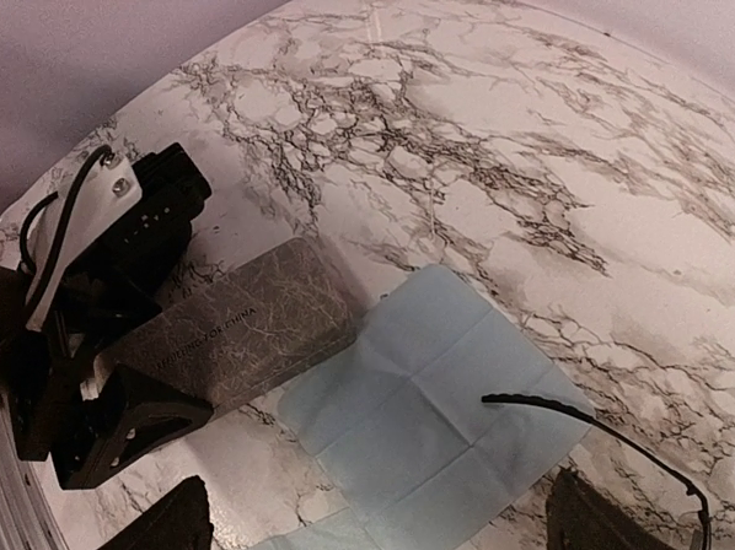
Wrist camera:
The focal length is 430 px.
Only counting the approach direction, the pale blue fabric cloth at pixel (427, 460) is forward of the fingertip plane by 3.4 inches.
To center on the pale blue fabric cloth at pixel (427, 460), the arm must translate right.
